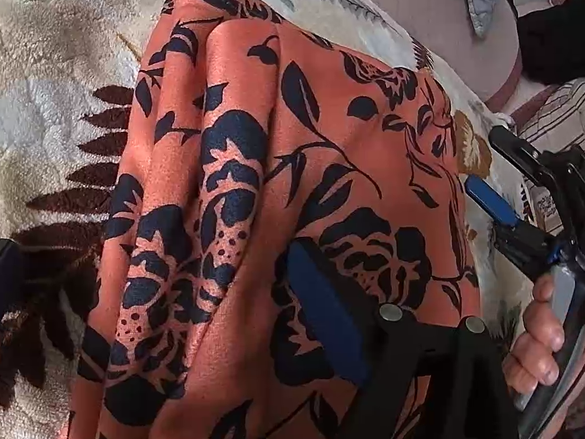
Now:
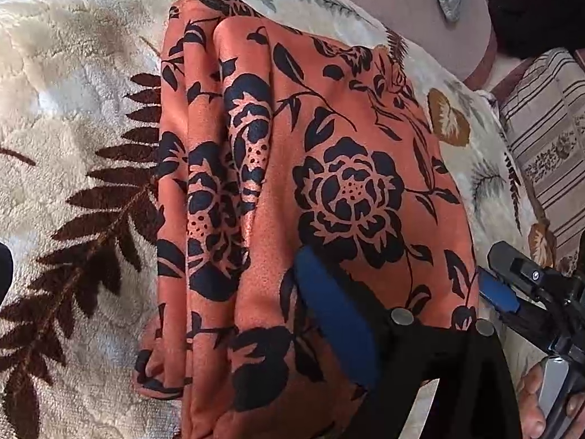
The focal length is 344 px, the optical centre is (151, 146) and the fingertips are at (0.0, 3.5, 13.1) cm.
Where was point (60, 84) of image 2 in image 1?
out of view
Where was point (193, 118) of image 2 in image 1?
[155, 167]
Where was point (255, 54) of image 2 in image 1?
[255, 80]
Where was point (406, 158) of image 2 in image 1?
[440, 232]
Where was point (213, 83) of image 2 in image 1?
[194, 114]
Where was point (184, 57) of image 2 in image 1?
[164, 71]
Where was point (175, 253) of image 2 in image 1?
[102, 349]
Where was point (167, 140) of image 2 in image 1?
[124, 186]
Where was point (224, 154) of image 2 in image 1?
[191, 221]
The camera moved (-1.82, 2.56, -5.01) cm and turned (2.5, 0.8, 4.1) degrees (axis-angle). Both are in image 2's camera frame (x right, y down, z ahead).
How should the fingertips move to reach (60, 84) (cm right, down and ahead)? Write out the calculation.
Same point in image 1: out of view, so can't triangulate
Depth by eye ≈ 17.4 cm
Right of the camera ≈ -4.8 cm
Down from the camera ≈ -3.3 cm
From the fingertips = (right, down, depth) − fingertips = (-4.8, -3.3, 17.4) − (0.0, 3.5, 13.1) = (-4.8, -6.8, 4.3) cm
Between the fingers? no
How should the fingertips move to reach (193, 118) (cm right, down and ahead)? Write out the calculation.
Same point in image 1: (155, 167)
Lens distortion: small
Without the rotation = (155, 167) rotated by (-2.5, -0.8, -4.1) degrees = (152, 182)
Disparity in y = 182 − 118 = 64 px
Pixels from centre = 182 − 146 = 36 px
Depth = (focal length × move down − pixels from centre × move ahead) / disparity = (344 × 2.56 − 36 × (-5.01)) / 64 = (880.64 − (-180.36)) / 64 = 1061 / 64 = 16.6 cm
Right of the camera = (x − centre x) × depth / focal length = (193 − 151) × 16.6 / 344 = 2.0 cm
Down from the camera = (y − centre y) × depth / focal length = (118 − 146) × 16.6 / 344 = -1.4 cm
From the fingertips = (right, down, depth) − fingertips = (2.0, -1.4, 16.6) − (0.0, 3.5, 13.1) = (2.0, -4.9, 3.5) cm
Between the fingers? no
